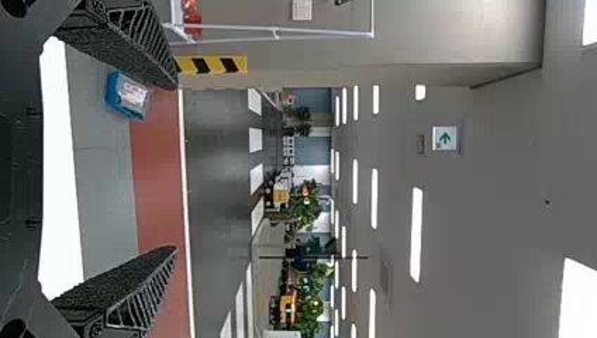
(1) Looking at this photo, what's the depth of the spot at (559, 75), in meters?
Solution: It's about 1.81 meters away.
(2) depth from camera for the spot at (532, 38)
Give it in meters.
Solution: The spot at (532, 38) sits about 1.92 meters away.
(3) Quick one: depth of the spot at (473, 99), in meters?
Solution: 2.73 meters from the camera.
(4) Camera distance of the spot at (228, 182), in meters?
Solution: Somewhere near 4.81 meters.
